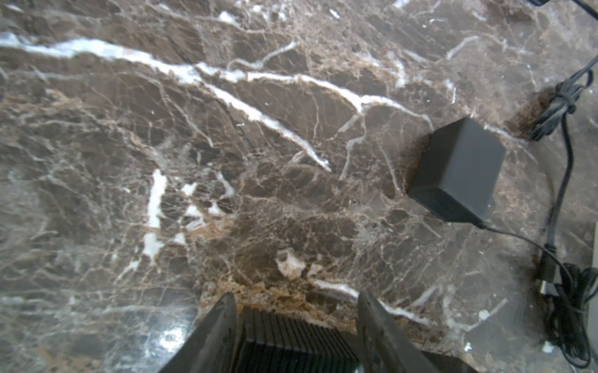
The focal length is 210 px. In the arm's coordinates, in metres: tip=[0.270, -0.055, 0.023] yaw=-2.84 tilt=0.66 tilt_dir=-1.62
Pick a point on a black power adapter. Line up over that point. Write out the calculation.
Black power adapter: at (456, 171)
Going straight down, the gripper lands at: (285, 294)
Gap right in the image ≈ 0.090 m
Gap up in the image ≈ 0.061 m
Image right, in the arm's axes = (cos(yaw), sin(yaw)) = (cos(-2.84), sin(-2.84)) = (-0.955, -0.297)
Image up, in the arm's axes = (-sin(yaw), cos(yaw)) = (0.297, -0.955)
Move = gap right × image right + gap up × image up = 0.090 × (-0.955, -0.297) + 0.061 × (0.297, -0.955) = (-0.068, -0.085) m
New position = tip + move = (0.270, -0.055) + (-0.068, -0.085) = (0.202, -0.140) m
Distance to move = √((-0.068)² + (-0.085)²) = 0.109 m
Lined up before the move (within 0.02 m)? 0.109 ≥ 0.02, so no
